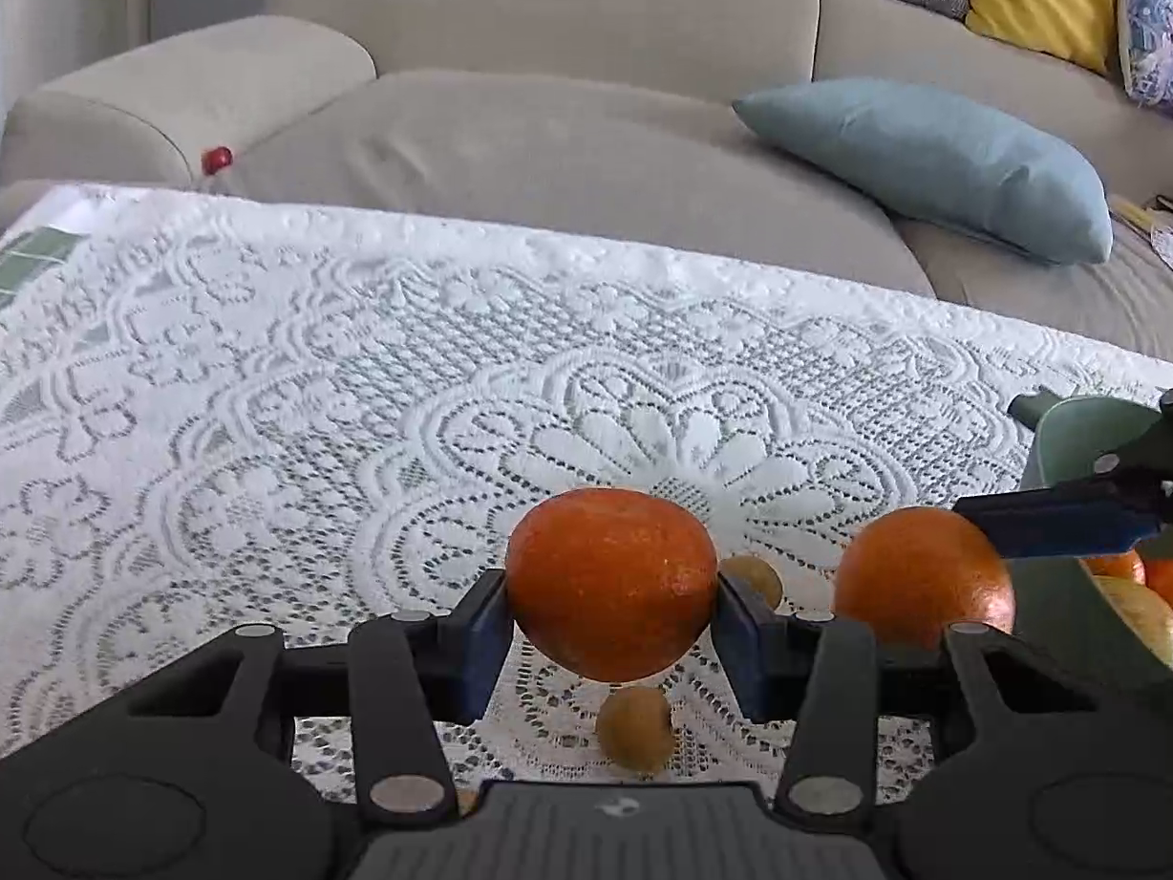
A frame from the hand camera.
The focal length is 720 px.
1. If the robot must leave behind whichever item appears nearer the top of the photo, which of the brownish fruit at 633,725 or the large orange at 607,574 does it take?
the brownish fruit
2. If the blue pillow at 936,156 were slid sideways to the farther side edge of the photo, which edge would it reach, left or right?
left
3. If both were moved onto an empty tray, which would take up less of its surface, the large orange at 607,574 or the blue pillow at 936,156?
the large orange
